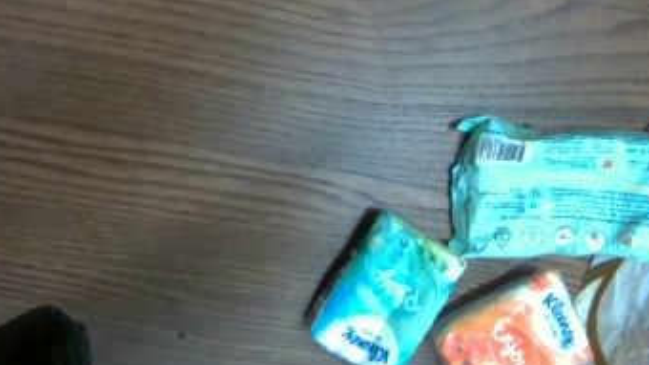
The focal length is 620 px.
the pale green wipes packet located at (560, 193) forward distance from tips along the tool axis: 21 centimeters.
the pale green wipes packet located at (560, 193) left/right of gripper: Right.
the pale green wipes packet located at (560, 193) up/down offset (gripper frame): Down by 11 centimeters.
